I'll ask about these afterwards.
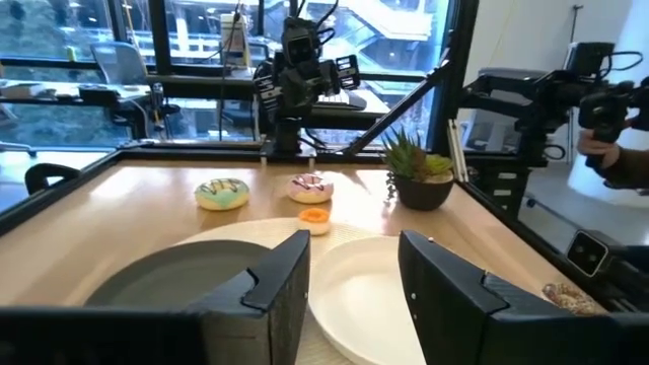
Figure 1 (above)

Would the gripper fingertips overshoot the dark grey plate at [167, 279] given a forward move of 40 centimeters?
Yes.
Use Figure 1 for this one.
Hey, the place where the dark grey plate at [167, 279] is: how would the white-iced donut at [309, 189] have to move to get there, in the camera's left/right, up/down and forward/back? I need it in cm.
14.1 centimeters left / 9.5 centimeters down / 20.5 centimeters back.
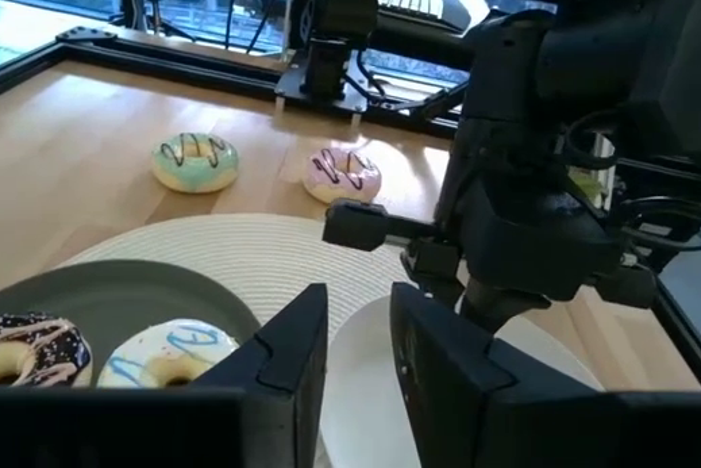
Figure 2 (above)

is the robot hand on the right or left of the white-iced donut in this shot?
Right.
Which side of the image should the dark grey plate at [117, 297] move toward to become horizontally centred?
Right.
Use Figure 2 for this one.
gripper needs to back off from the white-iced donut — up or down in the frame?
Up.
